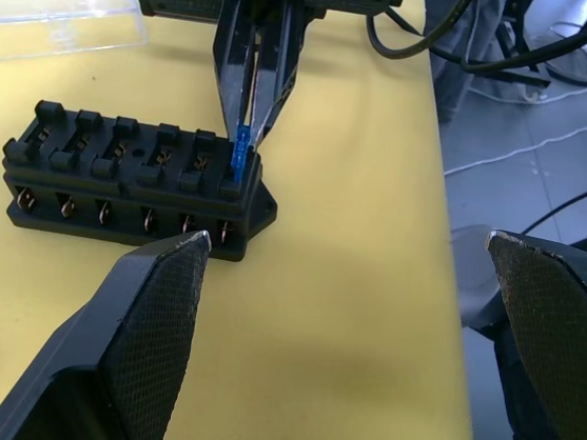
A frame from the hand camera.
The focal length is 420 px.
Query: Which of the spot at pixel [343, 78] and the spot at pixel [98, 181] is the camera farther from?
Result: The spot at pixel [343, 78] is deeper.
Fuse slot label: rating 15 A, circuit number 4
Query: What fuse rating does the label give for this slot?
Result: The label gives a rating of 15 A.
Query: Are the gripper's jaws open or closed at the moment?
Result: They are closed around a small blue piece.
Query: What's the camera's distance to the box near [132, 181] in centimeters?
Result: The box near [132, 181] sits about 15.5 cm away.
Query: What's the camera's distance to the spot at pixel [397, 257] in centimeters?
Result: Depth: 19.0 cm.
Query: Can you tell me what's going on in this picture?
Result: A robot's dark gripper is holding a small blue fuse at one end of a black fuse block on a yellow tabletop, with cables and a tiled floor in the background.
